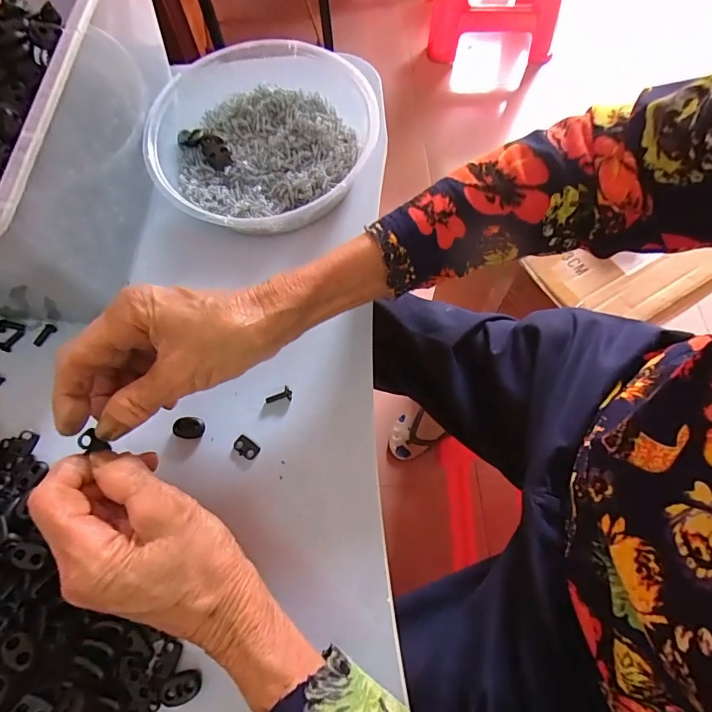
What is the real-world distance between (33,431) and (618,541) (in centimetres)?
41.3

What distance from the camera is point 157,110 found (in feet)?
1.213

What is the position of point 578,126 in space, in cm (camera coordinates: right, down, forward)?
(13.2, -13.7, 26.2)

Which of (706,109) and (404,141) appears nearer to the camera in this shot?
(706,109)

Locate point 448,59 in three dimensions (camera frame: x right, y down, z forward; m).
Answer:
(0.303, -0.969, 1.443)

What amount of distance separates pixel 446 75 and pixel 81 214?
5.022ft

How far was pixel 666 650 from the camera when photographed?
250 millimetres

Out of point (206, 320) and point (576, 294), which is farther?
point (576, 294)

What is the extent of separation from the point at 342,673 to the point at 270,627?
0.145 feet

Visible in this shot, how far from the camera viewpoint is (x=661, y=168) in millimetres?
241

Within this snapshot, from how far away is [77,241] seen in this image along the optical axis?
285mm

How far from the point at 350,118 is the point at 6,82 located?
275 millimetres

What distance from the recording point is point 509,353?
48.6 cm

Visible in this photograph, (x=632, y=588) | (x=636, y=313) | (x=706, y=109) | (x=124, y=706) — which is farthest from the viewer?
(x=636, y=313)

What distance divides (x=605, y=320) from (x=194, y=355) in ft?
1.465

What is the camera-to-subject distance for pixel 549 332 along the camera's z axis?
1.550ft

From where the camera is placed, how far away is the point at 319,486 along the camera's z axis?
0.303m

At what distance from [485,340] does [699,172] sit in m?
0.288

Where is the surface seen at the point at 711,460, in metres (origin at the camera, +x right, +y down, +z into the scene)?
(0.207, 0.061, 0.256)

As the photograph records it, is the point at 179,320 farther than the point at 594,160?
No

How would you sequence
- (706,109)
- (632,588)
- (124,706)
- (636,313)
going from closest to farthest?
(706,109), (124,706), (632,588), (636,313)

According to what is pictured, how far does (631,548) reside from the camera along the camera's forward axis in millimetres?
284

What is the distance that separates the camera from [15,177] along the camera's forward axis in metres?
0.218
